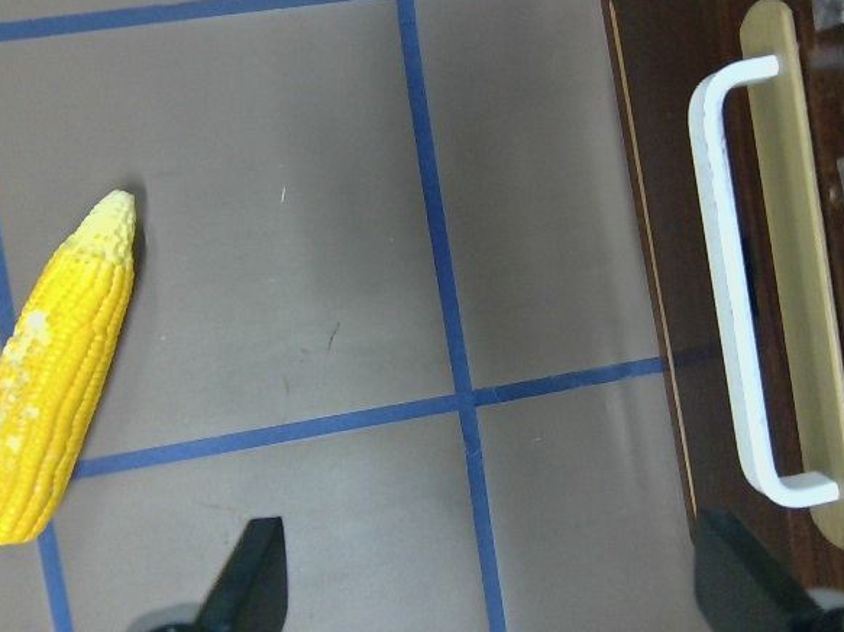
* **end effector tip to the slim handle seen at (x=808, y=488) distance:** 15.8 centimetres.
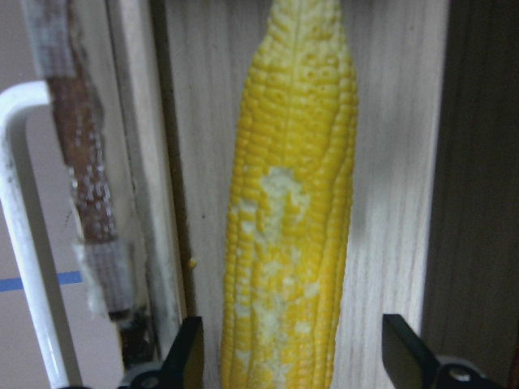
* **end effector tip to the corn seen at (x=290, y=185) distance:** 6.8 centimetres.
